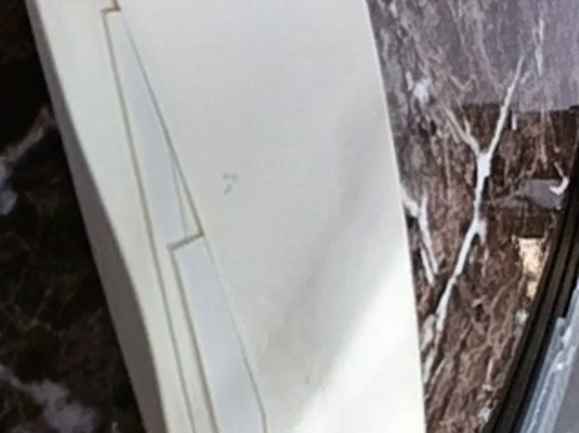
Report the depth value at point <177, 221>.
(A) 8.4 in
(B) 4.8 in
(B)
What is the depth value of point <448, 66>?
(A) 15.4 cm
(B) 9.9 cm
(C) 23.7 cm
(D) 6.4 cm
(C)
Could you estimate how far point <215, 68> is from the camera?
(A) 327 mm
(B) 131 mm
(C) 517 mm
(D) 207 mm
(B)
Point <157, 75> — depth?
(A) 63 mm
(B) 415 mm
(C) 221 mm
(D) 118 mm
(D)
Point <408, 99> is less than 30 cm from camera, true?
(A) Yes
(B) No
(A)
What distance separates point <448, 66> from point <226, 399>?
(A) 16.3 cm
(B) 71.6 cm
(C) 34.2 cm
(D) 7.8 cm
(A)
